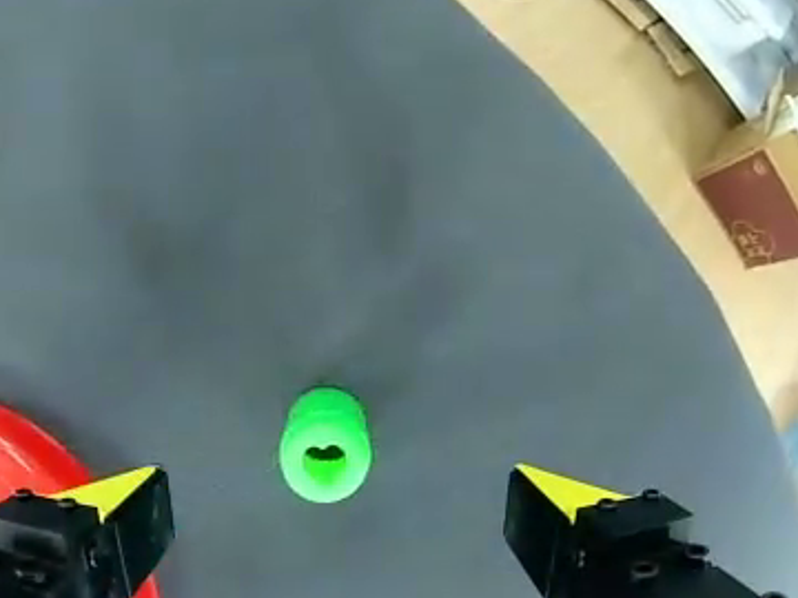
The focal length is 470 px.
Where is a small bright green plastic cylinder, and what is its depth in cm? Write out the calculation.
Position in the image: (324, 448)
Endpoints: (280, 445), (369, 445)
Apparent span = 369 - 280 = 89 px
True span ≈ 2.4 cm
Depth = focal length * true span / apparent span = 470 * 2.4 / 89 = 12.7 cm
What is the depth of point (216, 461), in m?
0.164
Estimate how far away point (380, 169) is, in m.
0.172
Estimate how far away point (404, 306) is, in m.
0.170
